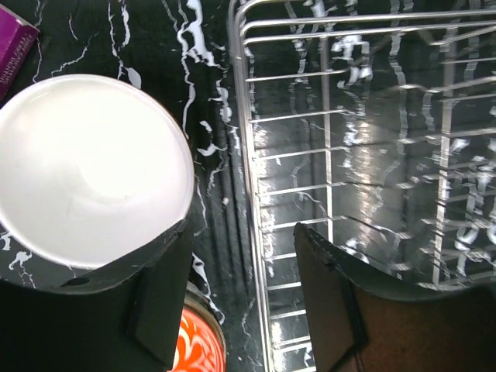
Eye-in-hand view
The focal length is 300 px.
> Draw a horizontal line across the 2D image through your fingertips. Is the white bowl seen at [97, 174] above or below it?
above
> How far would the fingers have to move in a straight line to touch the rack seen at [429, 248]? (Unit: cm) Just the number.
26.5
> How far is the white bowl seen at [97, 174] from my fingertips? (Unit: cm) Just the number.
9.8
